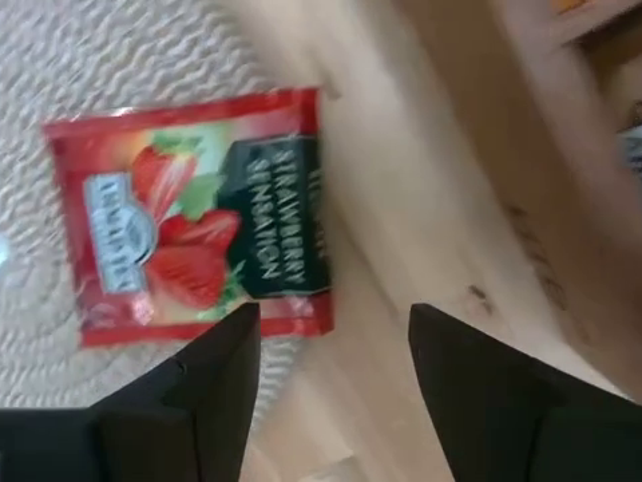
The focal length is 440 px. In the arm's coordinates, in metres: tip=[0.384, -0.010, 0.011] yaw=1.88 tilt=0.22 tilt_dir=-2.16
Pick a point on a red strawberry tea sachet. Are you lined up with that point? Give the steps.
Red strawberry tea sachet: pixel (190, 180)
Going straight down, the gripper lands at: (338, 303)
Gap right in the image ~ -0.039 m
Gap up in the image ~ 0.033 m
Image right, in the arm's axes = (cos(yaw), sin(yaw)) = (cos(1.88), sin(1.88)) = (-0.304, 0.953)
Image up, in the arm's axes = (-sin(yaw), cos(yaw)) = (-0.953, -0.304)
Move = gap right * image right + gap up * image up = -0.039 * (-0.304, 0.953) + 0.033 * (-0.953, -0.304) = (-0.020, -0.047) m
Target = tip + move = (0.384, -0.010) + (-0.020, -0.047) = (0.364, -0.057) m
Distance to move = sqrt((-0.020)**2 + (-0.047)**2) = 0.051 m
Lined up (within 0.02 m)? 0.051 >= 0.02, so no
